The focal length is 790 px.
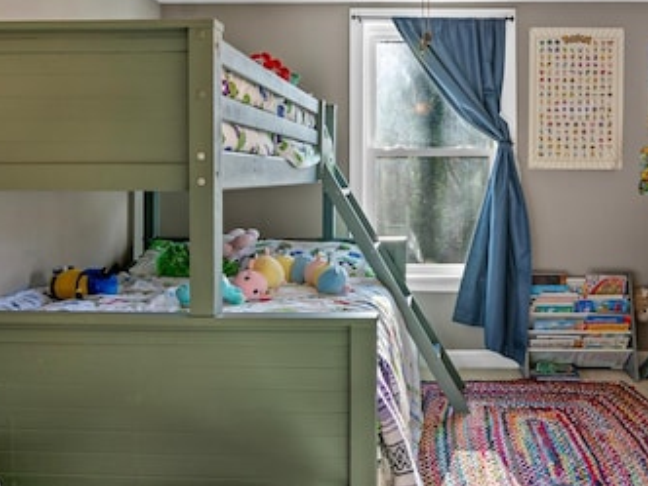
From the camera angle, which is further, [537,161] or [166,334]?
[537,161]

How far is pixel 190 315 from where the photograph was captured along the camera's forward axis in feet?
6.35

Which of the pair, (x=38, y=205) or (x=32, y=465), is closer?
(x=32, y=465)

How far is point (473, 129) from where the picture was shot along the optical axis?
188 inches

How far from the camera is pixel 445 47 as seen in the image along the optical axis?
462cm

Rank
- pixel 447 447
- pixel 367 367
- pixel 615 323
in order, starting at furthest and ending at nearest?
pixel 615 323
pixel 447 447
pixel 367 367

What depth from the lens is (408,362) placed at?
393 cm

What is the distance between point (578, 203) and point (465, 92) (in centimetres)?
95

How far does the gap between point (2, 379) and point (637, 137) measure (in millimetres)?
3789

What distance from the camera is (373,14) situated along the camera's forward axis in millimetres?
4696

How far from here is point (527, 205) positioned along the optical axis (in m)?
4.65

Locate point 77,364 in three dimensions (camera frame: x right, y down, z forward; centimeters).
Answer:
(-60, 30, 200)

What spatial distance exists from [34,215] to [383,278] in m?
1.57

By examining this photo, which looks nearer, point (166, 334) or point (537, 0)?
point (166, 334)

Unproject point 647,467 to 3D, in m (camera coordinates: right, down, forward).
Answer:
(1.30, 0.90, 3.04)

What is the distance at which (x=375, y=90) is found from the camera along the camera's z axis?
483cm

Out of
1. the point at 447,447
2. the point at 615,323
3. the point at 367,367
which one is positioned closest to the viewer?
the point at 367,367

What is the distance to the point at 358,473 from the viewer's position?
1875 millimetres

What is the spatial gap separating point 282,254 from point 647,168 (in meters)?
2.23

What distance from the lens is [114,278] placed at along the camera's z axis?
143 inches

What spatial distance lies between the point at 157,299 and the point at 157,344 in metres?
1.29

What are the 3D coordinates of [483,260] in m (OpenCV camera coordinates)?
(0.95, 0.10, 4.62)

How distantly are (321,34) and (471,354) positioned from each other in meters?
2.12
